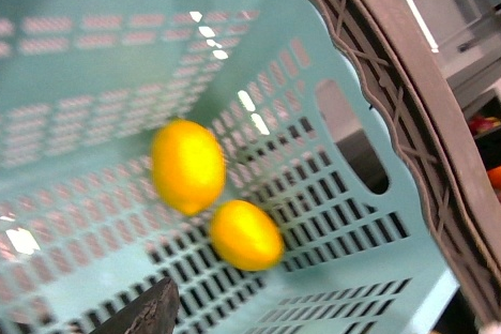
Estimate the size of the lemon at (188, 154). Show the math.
Physical size ≈ 8.6 cm
Opposite edges: (188, 121), (188, 215)
Size in pixels = 215 - 121 = 94 px
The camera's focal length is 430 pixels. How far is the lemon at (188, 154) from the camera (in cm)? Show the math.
Distance from the camera = focal length · physical size / size in pixels = 430 · 8.6 / 94 = 39.3 cm
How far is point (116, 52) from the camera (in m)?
0.274
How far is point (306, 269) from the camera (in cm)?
44.7
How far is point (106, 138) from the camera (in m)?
0.367
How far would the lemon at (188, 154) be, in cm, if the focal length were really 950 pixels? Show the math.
Distance from the camera = focal length · physical size / size in pixels = 950 · 8.6 / 94 = 86.9 cm
